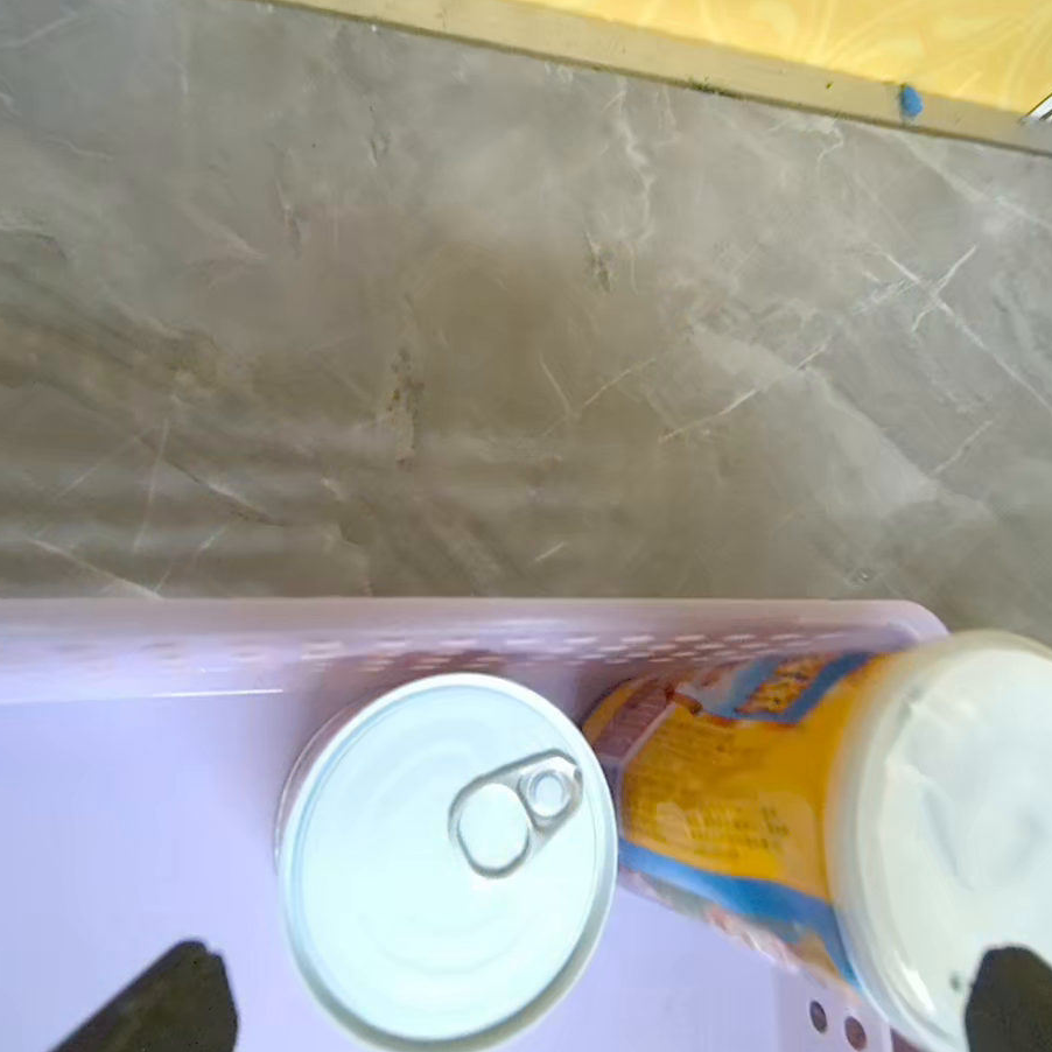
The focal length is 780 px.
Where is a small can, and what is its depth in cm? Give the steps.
Pixel: (446, 808)
Opposite edges: (280, 890), (616, 840)
Size in the image = √((616 - 280)² + (890 - 840)²) = 340 px
True size ≈ 7.4 cm
Distance from the camera = focal length · true size / size in the image = 780 · 7.4 / 340 = 17.0 cm
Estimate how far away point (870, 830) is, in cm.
11.9
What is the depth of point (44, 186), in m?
0.223
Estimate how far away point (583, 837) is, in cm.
18.3
